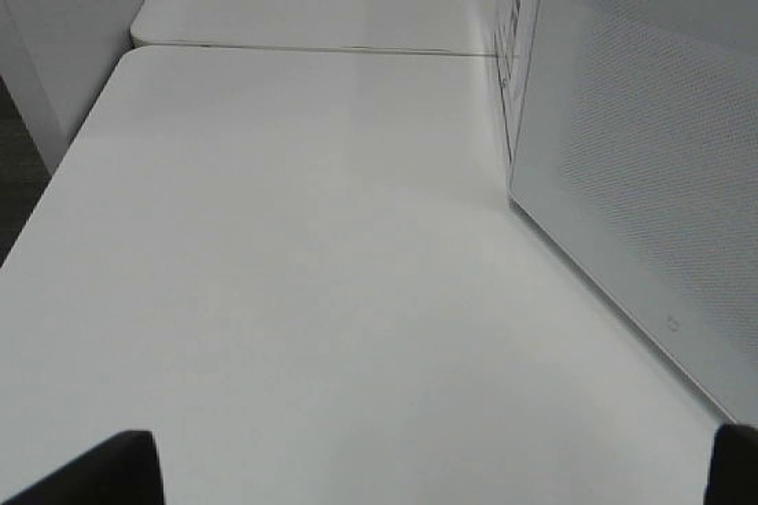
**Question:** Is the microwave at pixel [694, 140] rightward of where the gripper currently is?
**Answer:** Yes.

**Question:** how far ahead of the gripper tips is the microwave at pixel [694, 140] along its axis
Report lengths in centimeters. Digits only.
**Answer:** 24.9

